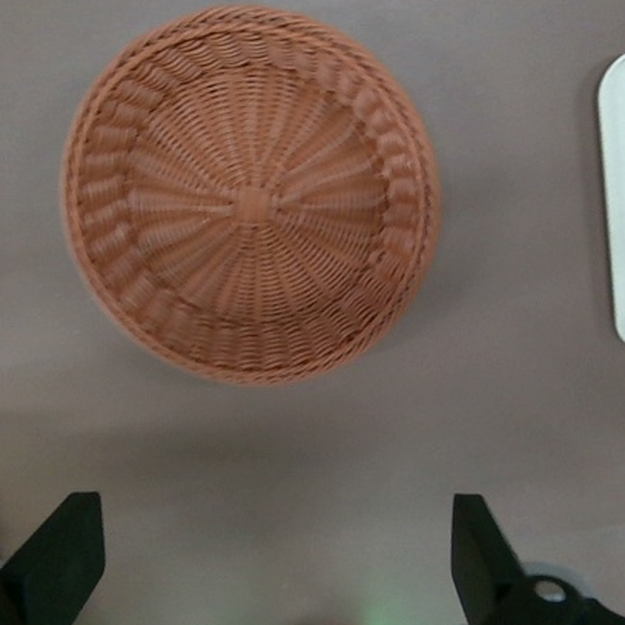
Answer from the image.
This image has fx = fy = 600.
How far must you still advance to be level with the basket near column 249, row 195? 35.8 cm
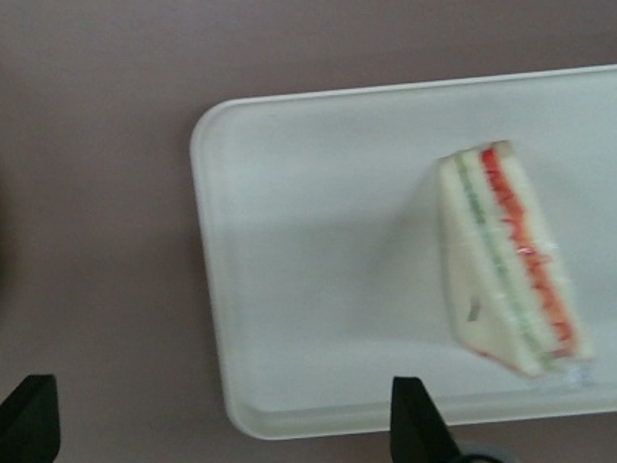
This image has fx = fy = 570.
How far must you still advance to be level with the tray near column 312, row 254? 24.1 cm
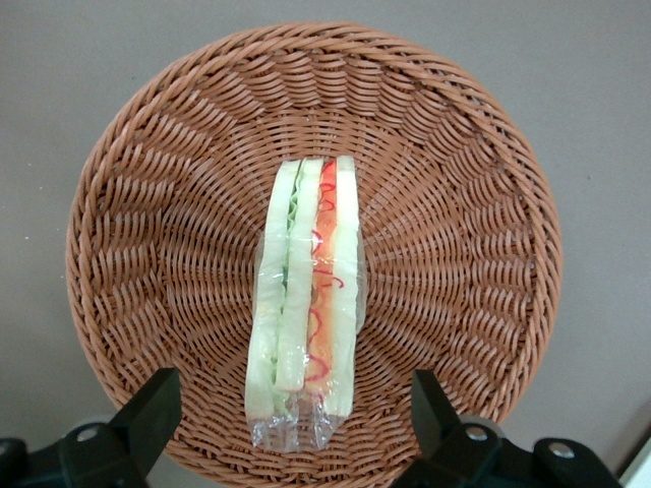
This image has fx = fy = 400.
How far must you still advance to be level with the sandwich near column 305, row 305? 2.4 cm
